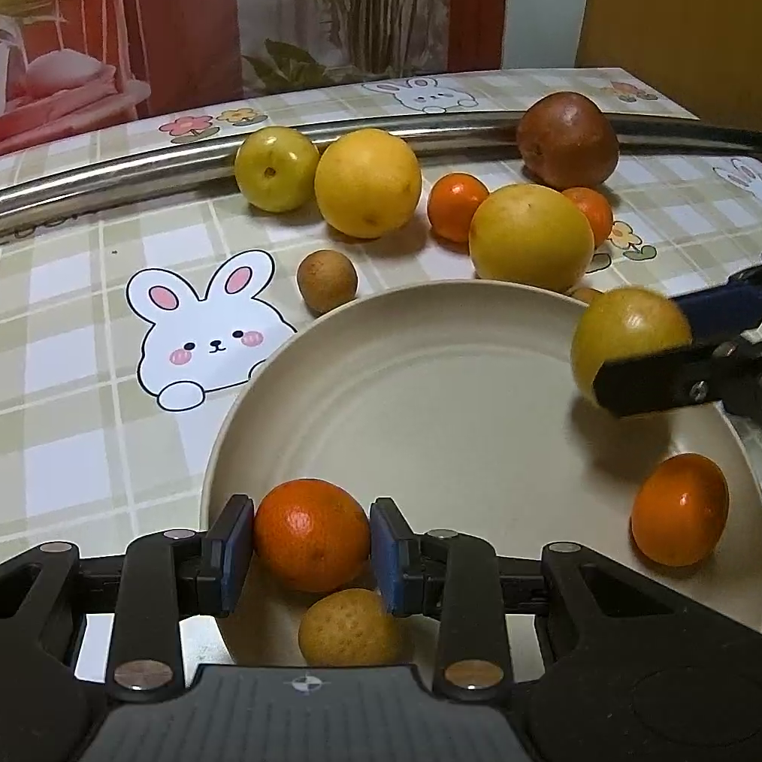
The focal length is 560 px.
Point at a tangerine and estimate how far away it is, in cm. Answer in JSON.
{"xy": [312, 533], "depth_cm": 14.1}
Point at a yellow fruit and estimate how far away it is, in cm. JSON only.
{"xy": [348, 629], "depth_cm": 13.0}
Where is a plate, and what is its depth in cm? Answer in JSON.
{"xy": [433, 394], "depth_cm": 21.2}
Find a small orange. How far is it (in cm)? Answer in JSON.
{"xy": [681, 509], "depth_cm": 14.8}
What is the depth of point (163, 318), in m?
0.253
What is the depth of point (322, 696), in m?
0.056
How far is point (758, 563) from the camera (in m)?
0.139
